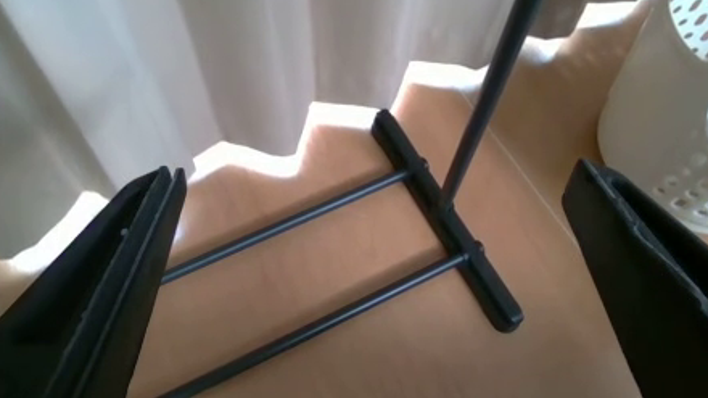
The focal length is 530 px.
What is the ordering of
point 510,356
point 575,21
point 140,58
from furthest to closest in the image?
point 575,21, point 510,356, point 140,58

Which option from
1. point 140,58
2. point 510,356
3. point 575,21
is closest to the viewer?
point 140,58

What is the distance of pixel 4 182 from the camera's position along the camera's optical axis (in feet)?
2.159

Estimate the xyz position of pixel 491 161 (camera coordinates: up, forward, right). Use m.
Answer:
(0.065, 0.936, 0.237)

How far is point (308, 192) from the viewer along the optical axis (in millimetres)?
891

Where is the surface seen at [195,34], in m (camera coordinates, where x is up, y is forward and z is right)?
(0.209, 0.665, -0.203)

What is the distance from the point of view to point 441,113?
98.9cm

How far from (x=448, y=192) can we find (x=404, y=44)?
0.257 meters

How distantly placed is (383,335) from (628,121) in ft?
1.652

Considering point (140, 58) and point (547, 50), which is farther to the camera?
point (547, 50)

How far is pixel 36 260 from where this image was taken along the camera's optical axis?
2.656 feet

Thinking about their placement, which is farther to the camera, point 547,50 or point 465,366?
point 547,50

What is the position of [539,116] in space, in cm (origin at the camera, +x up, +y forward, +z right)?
(15.2, 99.5, 34.1)

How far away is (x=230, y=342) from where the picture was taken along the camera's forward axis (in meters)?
0.759

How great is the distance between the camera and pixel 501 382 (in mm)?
745

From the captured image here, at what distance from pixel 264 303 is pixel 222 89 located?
32.1cm

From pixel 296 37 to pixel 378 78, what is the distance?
0.178 meters

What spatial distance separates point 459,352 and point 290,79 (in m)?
0.466

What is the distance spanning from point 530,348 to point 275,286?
0.385 metres

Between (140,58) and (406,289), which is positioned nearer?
(140,58)

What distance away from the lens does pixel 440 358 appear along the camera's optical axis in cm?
75.9

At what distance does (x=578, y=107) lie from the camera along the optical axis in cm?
101.0

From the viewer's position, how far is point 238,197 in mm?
882
